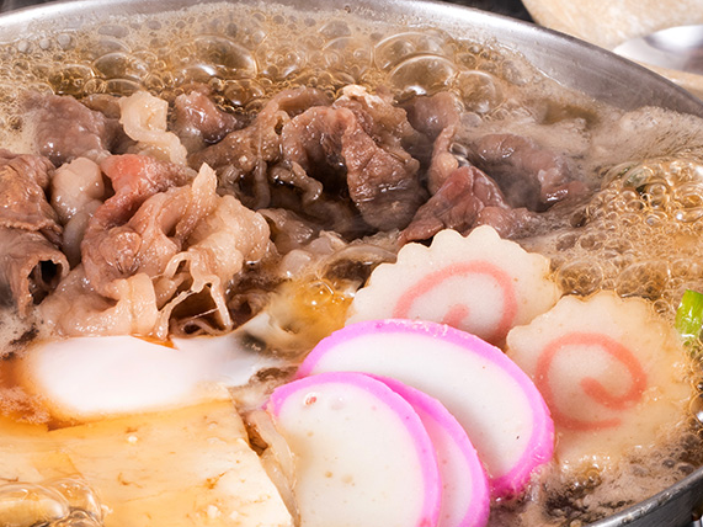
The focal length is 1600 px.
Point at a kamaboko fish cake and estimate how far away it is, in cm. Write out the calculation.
Position in the image: (606, 376)
Edges: (557, 304), (653, 445)
Apparent span = √((653 − 557)² + (445 − 304)²) = 171 px
Real span ≈ 3.1 cm
Distance = focal length × real span / apparent span = 1600 × 3.1 / 171 = 29.0 cm
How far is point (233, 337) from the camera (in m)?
0.304
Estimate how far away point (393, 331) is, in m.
0.284
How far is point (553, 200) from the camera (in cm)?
33.1
